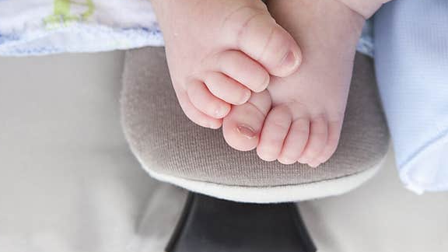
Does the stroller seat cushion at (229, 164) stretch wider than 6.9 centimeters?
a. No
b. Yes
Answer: b. Yes
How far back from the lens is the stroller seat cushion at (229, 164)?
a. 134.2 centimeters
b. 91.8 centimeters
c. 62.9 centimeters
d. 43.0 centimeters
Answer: d. 43.0 centimeters
